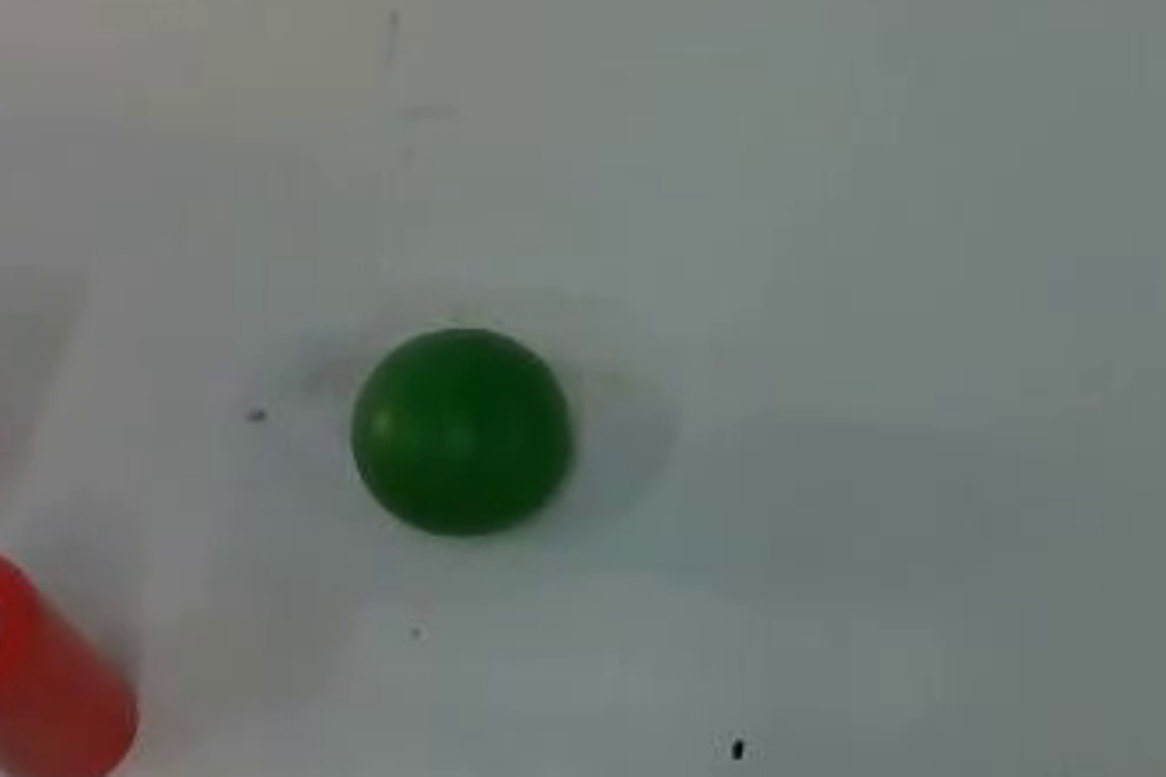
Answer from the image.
Q1. What's the actual width across the ball at column 463, row 428 in centimetres? No need to be exact. Just the number.
A1. 5

Q2. Range to the cylinder at column 1, row 670 in centimetres? No need to be exact. Just the number.
A2. 39

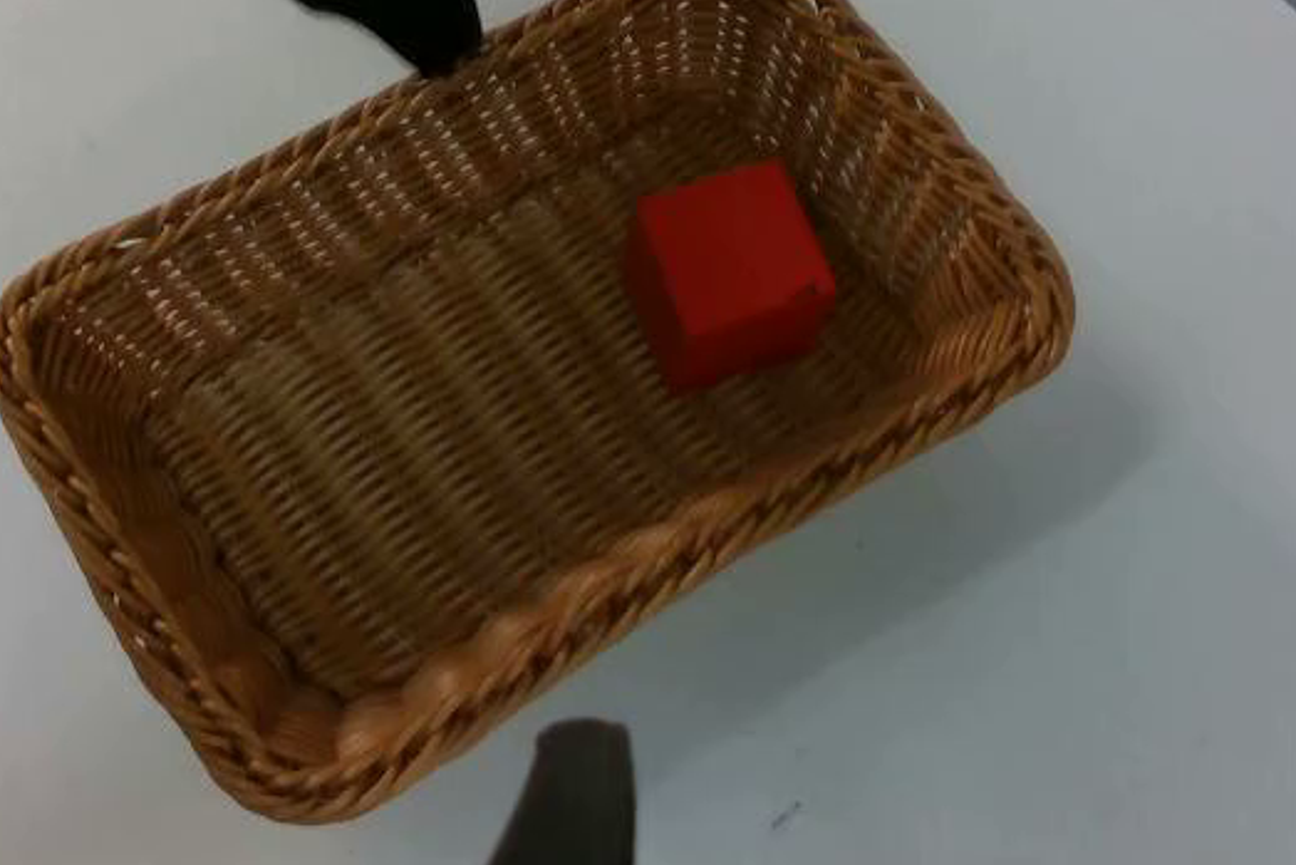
Q3. What's the actual width across the cube at column 734, row 268 in centimetres? No need to be exact. Just the number.
A3. 6

Q4. Range to the cube at column 734, row 268 in centimetres? No need to be exact. Just the number.
A4. 47

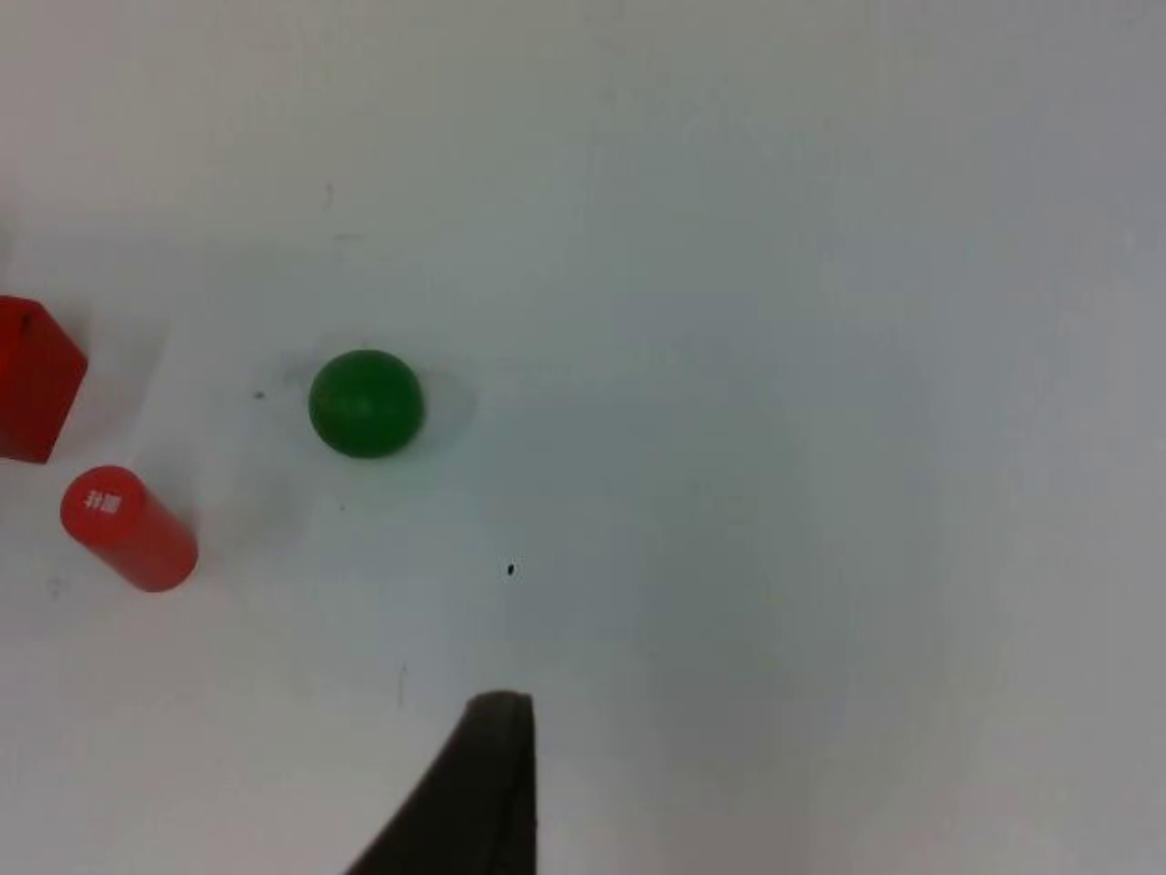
Q5. What's the actual width across the cylinder at column 128, row 529 in centimetres? No need to be exact. Just the number.
A5. 3

Q6. Range to the cube at column 33, row 378 in centimetres? No need to be exact. Just the number.
A6. 44

